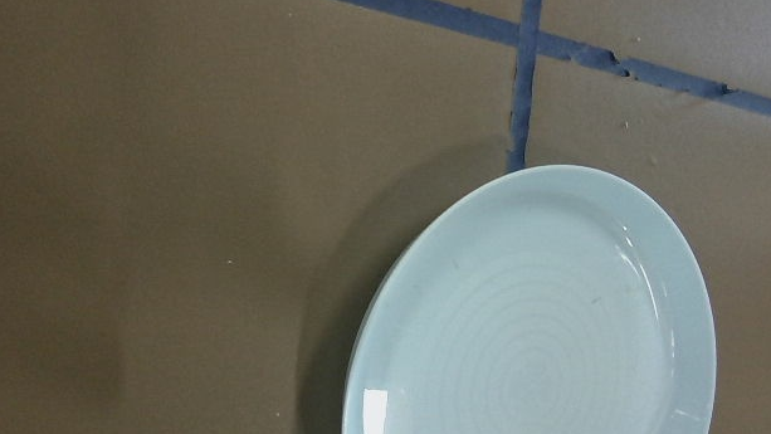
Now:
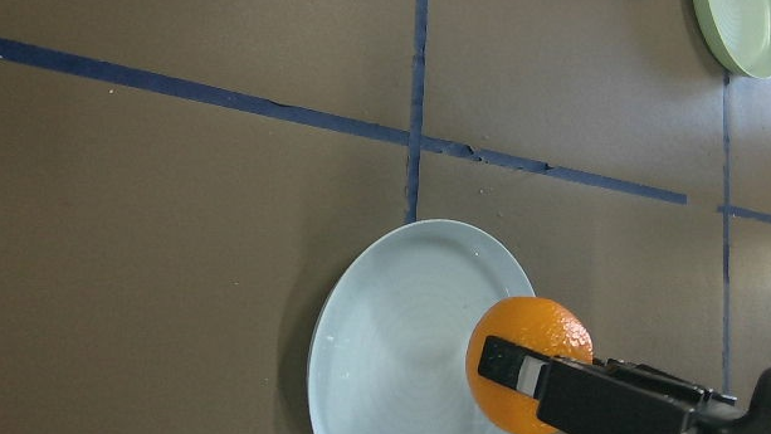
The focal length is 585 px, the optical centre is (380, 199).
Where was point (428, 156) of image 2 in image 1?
[547, 65]
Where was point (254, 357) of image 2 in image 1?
[259, 380]
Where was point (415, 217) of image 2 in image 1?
[524, 160]
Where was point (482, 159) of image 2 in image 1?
[630, 73]
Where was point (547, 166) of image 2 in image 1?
[725, 89]
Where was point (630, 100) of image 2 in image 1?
out of view
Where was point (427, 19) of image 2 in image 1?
out of view
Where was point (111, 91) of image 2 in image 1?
out of view
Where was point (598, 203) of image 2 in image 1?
out of view
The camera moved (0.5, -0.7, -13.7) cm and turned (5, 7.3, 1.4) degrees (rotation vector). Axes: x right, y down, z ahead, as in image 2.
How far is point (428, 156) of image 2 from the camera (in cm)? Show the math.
Same point in image 1: (547, 65)
Lens distortion: small
With the camera's turn undone = (547, 65) rotated by (-5, -7.3, -1.4) degrees = (464, 118)
Disparity in y = 118 − 156 = -38 px
Pixels from centre = 118 − 199 = -81 px
Depth = (focal length × move down − pixels from centre × move ahead) / disparity = (585 × (-0.7) − (-81) × (-13.7)) / (-38) = (-409.5 − 1109.7) / (-38) = -1519.2 / (-38) = 40.0 cm
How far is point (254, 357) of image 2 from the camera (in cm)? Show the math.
Same point in image 1: (259, 380)
Lens distortion: small
With the camera's turn undone = (259, 380) rotated by (-5, -7.3, -1.4) degrees = (179, 450)
Disparity in y = 450 − 357 = 93 px
Pixels from centre = 450 − 199 = 251 px
Depth = (focal length × move down − pixels from centre × move ahead) / disparity = (585 × (-0.7) − 251 × (-13.7)) / 93 = (-409.5 − (-3438.7)) / 93 = 3029.2 / 93 = 32.6 cm
